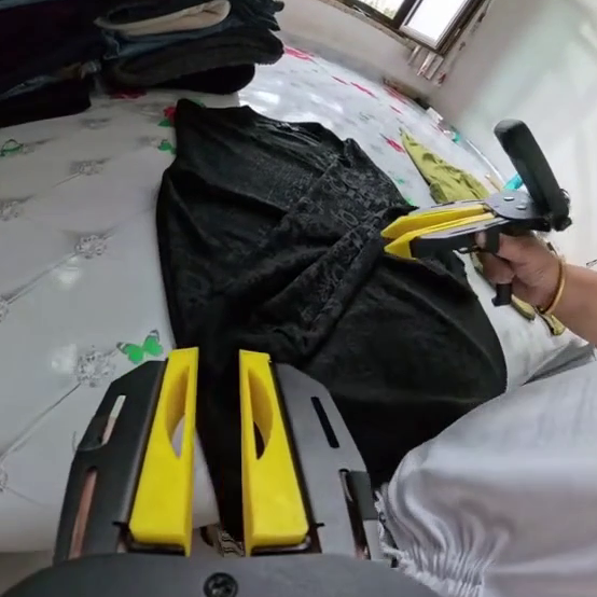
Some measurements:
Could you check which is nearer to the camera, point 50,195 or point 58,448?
Point 58,448 is in front.

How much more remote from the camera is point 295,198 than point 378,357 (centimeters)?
Roughly 9.3 centimeters farther from the camera.

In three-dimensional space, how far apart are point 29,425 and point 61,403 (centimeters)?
Somewhere around 2.7 centimeters.

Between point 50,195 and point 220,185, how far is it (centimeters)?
They're about 18.7 centimeters apart.

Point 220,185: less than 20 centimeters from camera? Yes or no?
No.

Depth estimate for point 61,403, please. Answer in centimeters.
Its depth is about 14.6 centimeters.

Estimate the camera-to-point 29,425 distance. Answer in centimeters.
Point 29,425 sits about 12.7 centimeters away.

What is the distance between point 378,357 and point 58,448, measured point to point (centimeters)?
That's roughly 28.2 centimeters.

